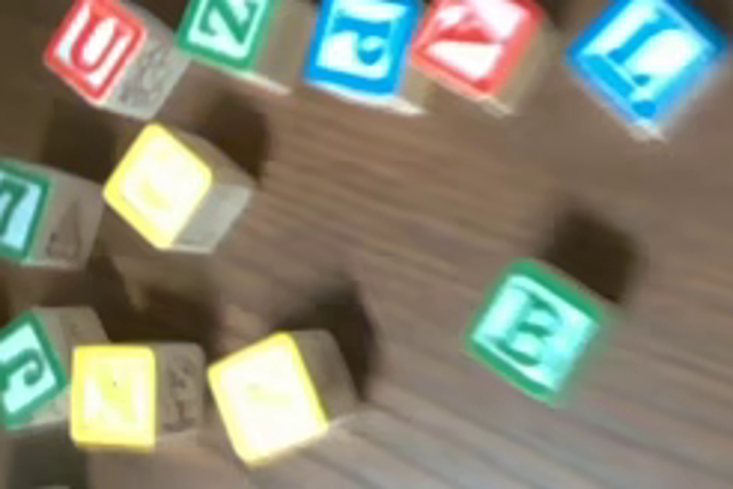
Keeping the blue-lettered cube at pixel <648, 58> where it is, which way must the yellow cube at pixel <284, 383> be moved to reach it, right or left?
right
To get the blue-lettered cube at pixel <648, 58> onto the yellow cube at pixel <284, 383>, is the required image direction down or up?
down
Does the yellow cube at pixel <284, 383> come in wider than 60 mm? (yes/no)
no
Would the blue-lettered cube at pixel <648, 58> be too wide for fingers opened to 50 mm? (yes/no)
no
